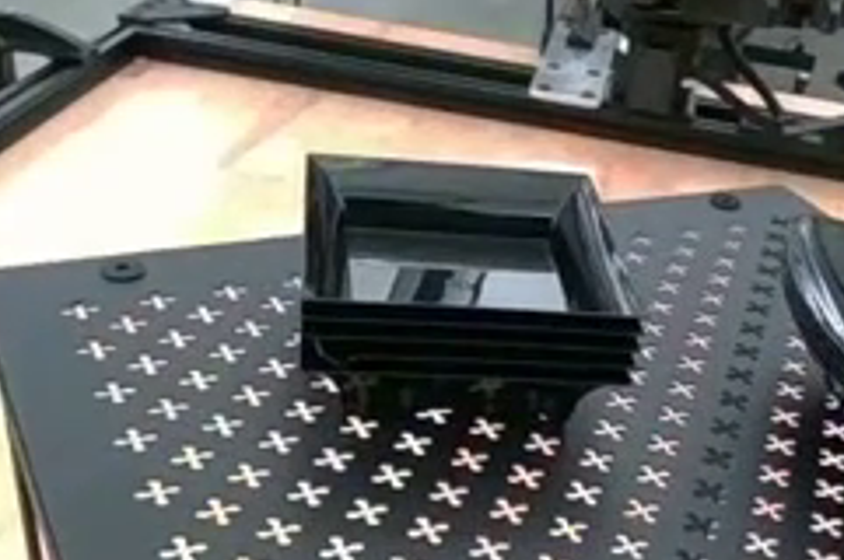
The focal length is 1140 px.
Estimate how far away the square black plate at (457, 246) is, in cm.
23.2
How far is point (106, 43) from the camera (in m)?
0.763
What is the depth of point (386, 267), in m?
0.233
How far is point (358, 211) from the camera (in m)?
0.244
